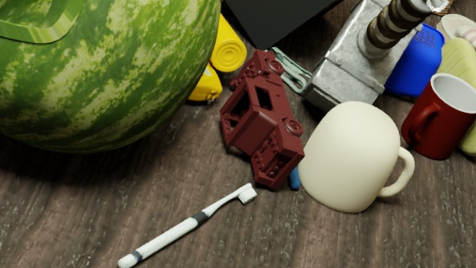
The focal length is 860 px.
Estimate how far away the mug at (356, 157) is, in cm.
94.5
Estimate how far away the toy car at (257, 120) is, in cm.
95.4
